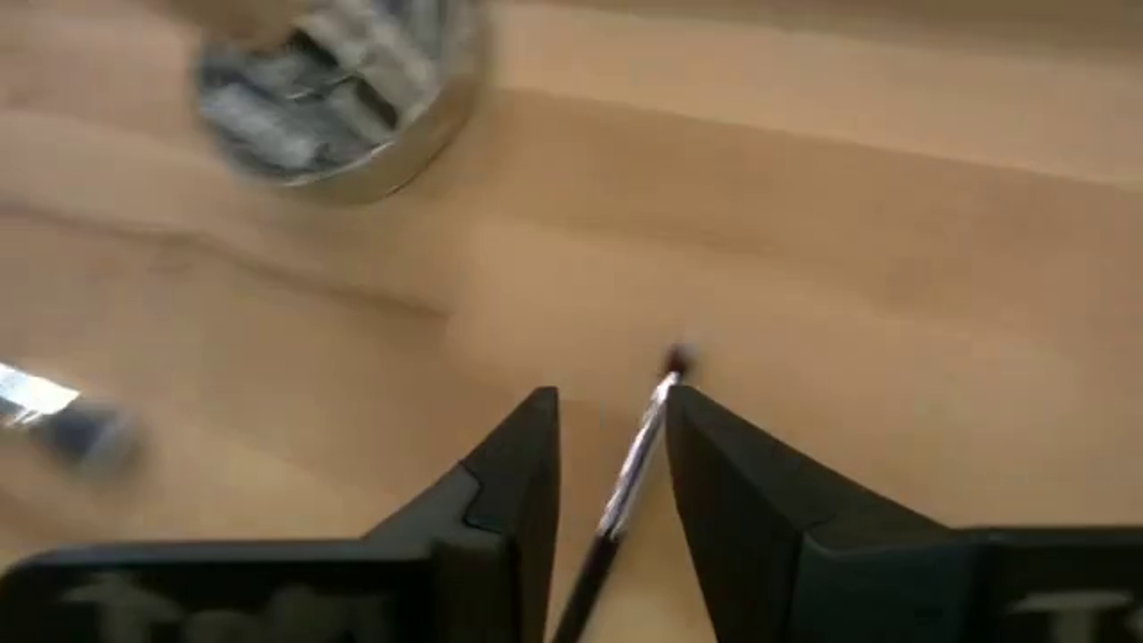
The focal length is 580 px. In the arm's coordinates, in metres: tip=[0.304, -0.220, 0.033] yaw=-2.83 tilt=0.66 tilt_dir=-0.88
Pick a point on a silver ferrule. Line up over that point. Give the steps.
Silver ferrule: at (625, 493)
Spot straight below the gripper: (656, 429)
Offset right in the image ≈ -0.008 m
Offset up in the image ≈ -0.016 m
Image right, in the arm's axes = (cos(yaw), sin(yaw)) = (cos(-2.83), sin(-2.83)) = (-0.952, -0.307)
Image up, in the arm's axes = (-sin(yaw), cos(yaw)) = (0.307, -0.952)
Move = offset right × image right + offset up × image up = -0.008 × (-0.952, -0.307) + (-0.016) × (0.307, -0.952) = (0.003, 0.018) m
New position = tip + move = (0.304, -0.220) + (0.003, 0.018) = (0.307, -0.202) m
Length of the move = √(0.003² + 0.018²) = 0.018 m
Lined up to begin with (within 0.02 m)? 0.018 < 0.02, so yes
